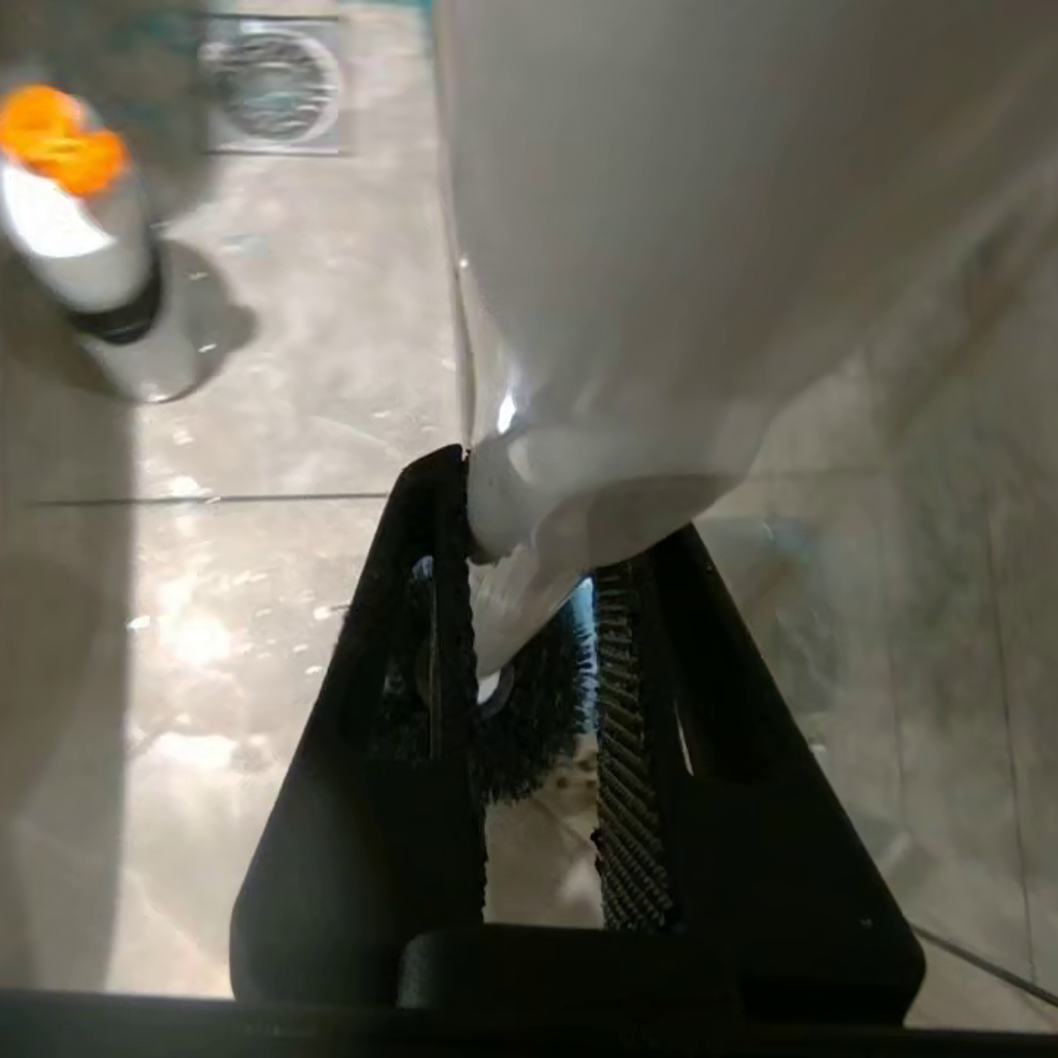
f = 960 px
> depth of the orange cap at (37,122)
about 37.0 centimetres
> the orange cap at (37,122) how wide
about 3.1 centimetres
